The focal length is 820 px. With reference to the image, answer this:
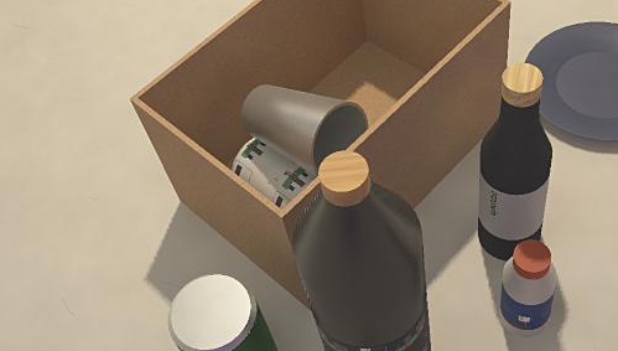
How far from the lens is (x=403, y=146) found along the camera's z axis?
2.415 feet

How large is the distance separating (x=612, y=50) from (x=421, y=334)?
0.461 metres

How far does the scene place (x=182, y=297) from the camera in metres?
0.686

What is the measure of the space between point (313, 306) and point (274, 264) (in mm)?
191

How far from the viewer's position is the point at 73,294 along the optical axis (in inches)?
32.81

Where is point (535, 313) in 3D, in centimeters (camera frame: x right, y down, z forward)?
(19.3, 11.7, 69.6)

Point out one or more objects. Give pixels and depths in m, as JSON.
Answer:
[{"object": "cup", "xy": [301, 122], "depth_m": 0.728}, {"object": "bottle", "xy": [514, 166], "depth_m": 0.662}]

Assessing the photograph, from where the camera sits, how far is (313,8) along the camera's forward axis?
860 millimetres

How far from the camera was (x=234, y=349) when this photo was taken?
0.660m

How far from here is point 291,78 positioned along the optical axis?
2.949ft

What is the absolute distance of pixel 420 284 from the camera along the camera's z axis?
0.566 meters

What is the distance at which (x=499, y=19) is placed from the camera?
2.439ft

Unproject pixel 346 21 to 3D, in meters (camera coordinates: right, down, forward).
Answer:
(0.042, -0.174, 0.917)
